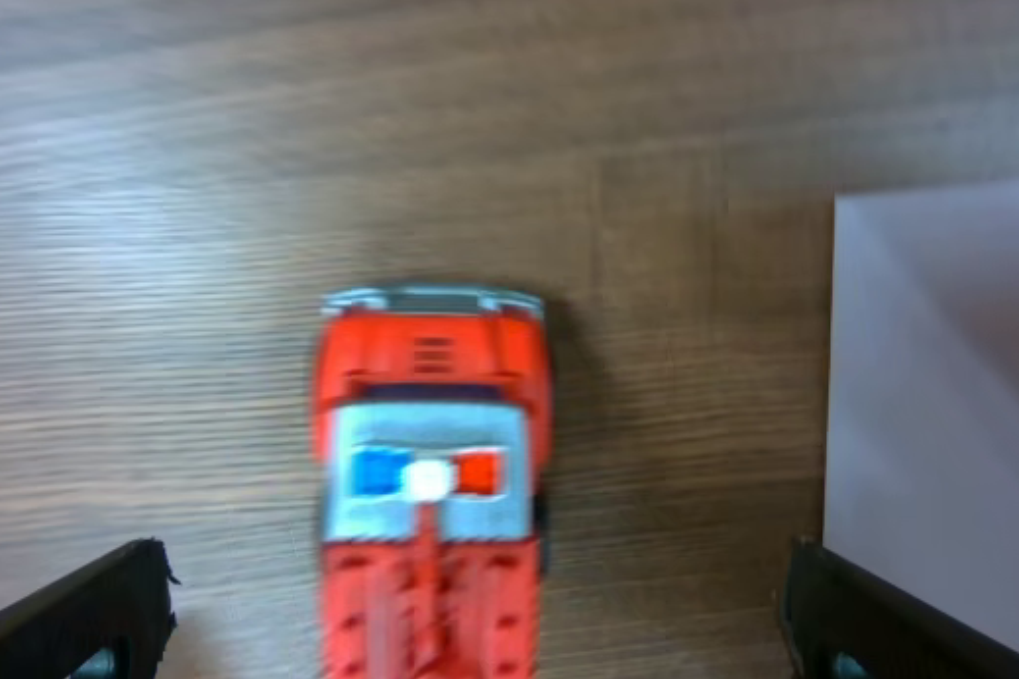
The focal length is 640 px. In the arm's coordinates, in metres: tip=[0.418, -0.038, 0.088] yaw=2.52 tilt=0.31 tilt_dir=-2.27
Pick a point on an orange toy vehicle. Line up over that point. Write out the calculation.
Orange toy vehicle: at (430, 415)
Where the gripper would land: (469, 491)
Error right in the picture ≈ -0.008 m
Error up in the picture ≈ 0.015 m
Picture right, in the arm's axes = (cos(yaw), sin(yaw)) = (cos(2.52), sin(2.52)) = (-0.813, 0.582)
Picture up, in the arm's axes = (-sin(yaw), cos(yaw)) = (-0.582, -0.813)
Move = error right × picture right + error up × picture up = -0.008 × (-0.813, 0.582) + 0.015 × (-0.582, -0.813) = (-0.002, -0.017) m
Target = tip + move = (0.418, -0.038) + (-0.002, -0.017) = (0.416, -0.055) m
Length of the move = √((-0.002)² + (-0.017)²) = 0.017 m
Lined up before moving (within 0.02 m)? 0.017 < 0.02, so yes
